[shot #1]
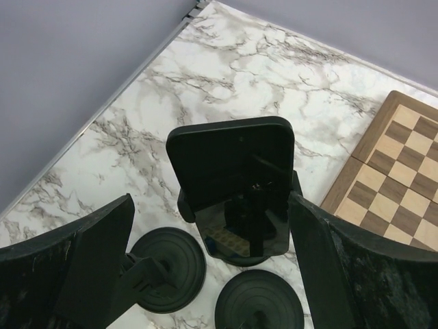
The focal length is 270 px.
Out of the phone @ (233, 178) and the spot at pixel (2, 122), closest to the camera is the phone @ (233, 178).
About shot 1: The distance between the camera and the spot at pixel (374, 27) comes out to 43.0 centimeters.
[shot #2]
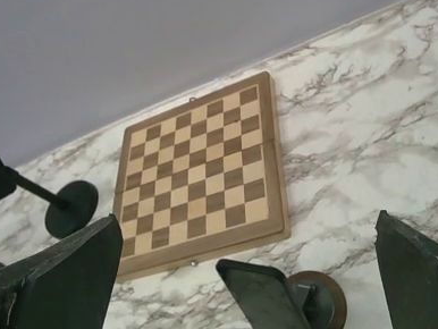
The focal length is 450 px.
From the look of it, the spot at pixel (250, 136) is 66.3 centimeters from the camera.
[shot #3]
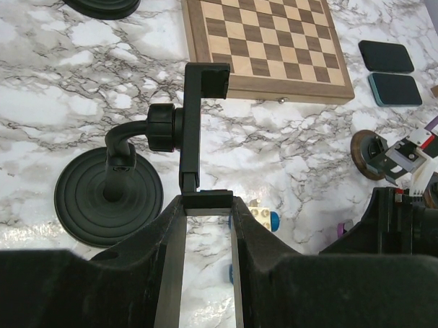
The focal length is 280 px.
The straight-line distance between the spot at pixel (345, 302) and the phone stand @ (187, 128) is 11.8 centimeters.
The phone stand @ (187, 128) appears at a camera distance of 14.0 centimeters.
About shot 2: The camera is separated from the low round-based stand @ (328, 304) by 49.1 centimeters.
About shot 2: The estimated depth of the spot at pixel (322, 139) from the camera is 62.3 centimeters.
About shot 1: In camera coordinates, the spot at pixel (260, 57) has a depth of 50.0 centimeters.
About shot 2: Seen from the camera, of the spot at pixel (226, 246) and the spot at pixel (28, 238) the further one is the spot at pixel (28, 238).
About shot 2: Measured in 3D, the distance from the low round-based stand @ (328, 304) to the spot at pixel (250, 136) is 27.4 centimeters.
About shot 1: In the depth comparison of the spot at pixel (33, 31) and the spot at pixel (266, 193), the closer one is the spot at pixel (266, 193).
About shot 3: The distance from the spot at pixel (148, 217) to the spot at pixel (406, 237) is 28.0 centimeters.
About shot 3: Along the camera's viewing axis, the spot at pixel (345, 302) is 3.0 centimeters out.
